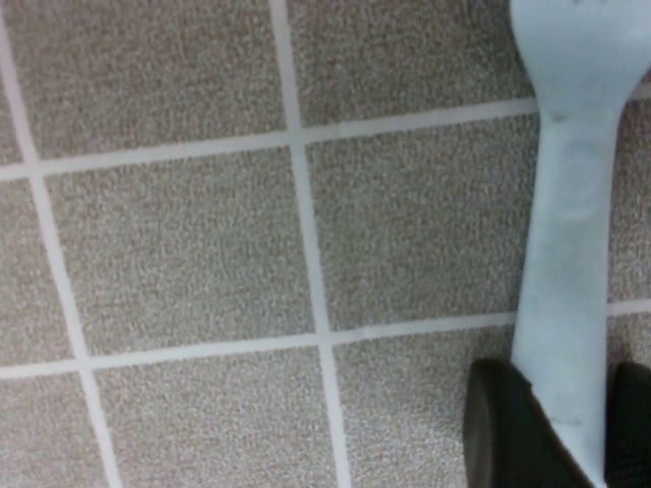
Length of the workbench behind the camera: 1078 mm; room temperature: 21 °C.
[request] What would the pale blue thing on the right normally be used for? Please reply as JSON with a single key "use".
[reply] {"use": "eating food"}
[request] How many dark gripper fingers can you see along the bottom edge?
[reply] Two
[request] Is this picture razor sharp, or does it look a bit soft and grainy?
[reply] A bit soft and grainy
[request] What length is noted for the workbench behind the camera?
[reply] 1078 mm
[request] 0.2 m: is the spot at [498, 260] farther than that from the camera?
[reply] No.
[request] From this vantage point, how far off is the light blue fork at [570, 255]?
[reply] The light blue fork at [570, 255] sits about 0.115 m away.
